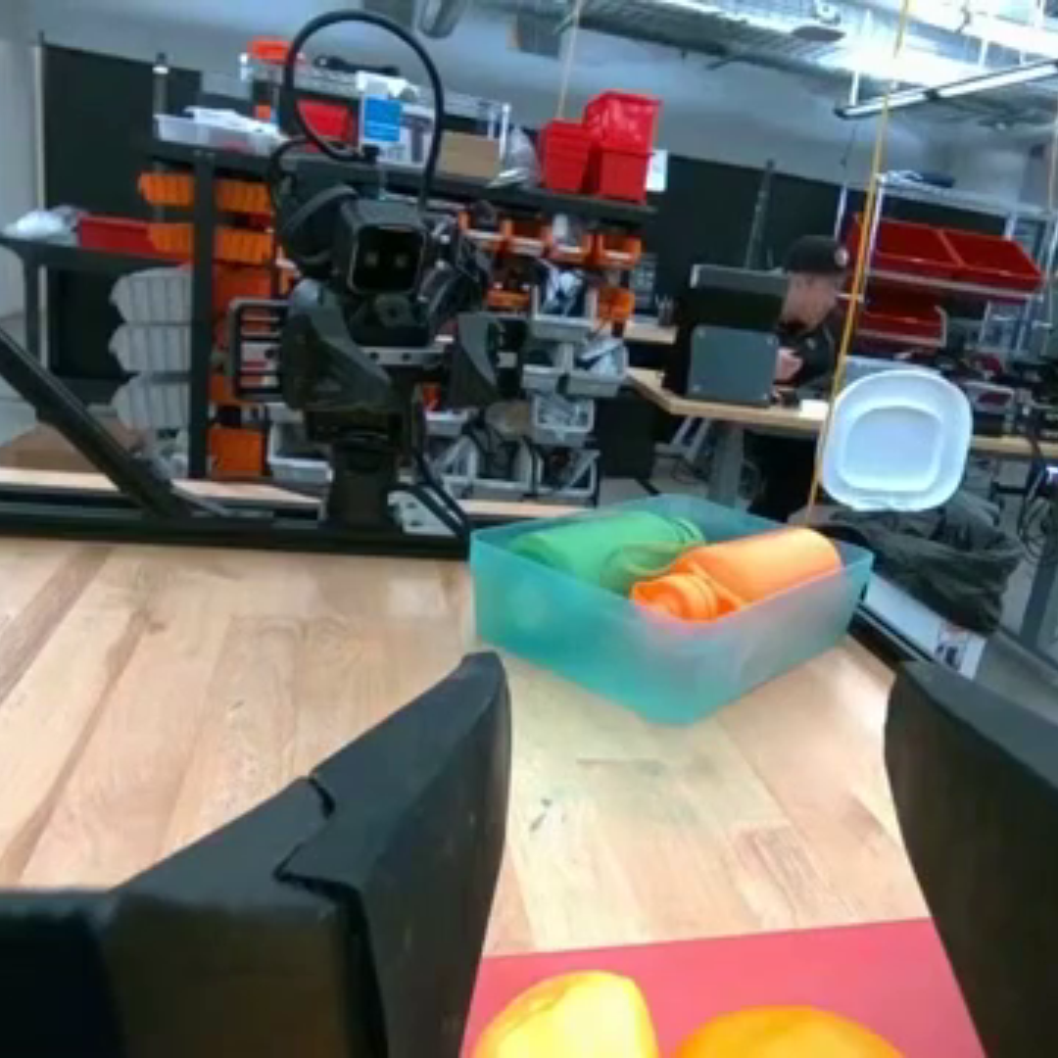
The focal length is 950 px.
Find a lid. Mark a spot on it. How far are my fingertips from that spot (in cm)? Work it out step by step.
Where the fingertips would meet: pixel (695, 692), depth ≈ 10.9 cm
Lid: pixel (897, 445), depth ≈ 233.4 cm
Forward = object depth - fingertip depth = 233.4 - 10.9 = 222.5 cm
Right of the fingertips ≈ 71.7 cm
Down from the fingertips ≈ -22.9 cm
Total distance = sqrt(forward^2 + right^2 + down^2) = sqrt(222.5^2 + 71.7^2 + (-22.9)^2) = 234.9 cm
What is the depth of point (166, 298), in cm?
250.9
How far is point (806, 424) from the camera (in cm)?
235.5
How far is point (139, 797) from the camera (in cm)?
40.5
